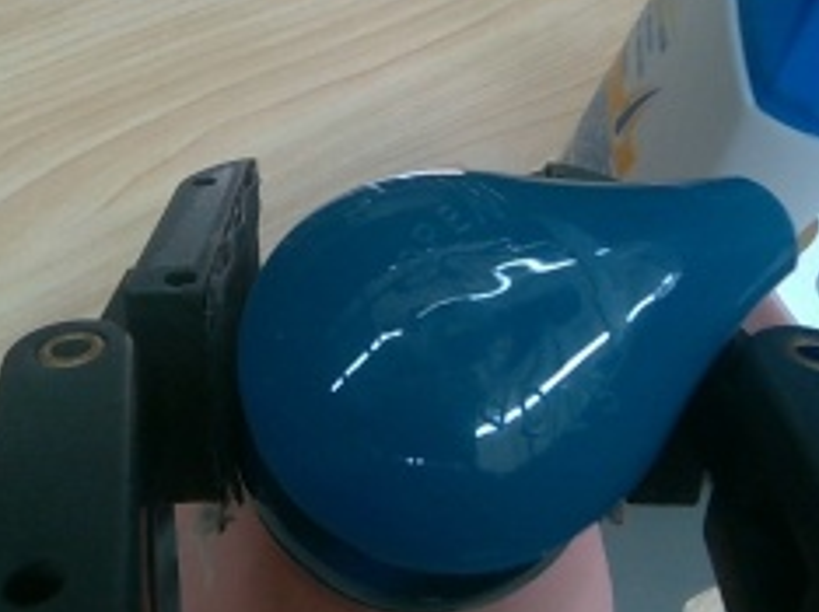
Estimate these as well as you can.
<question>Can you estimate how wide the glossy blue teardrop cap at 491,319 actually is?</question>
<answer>around 4.6 cm</answer>
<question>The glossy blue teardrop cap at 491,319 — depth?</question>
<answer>around 7.2 cm</answer>
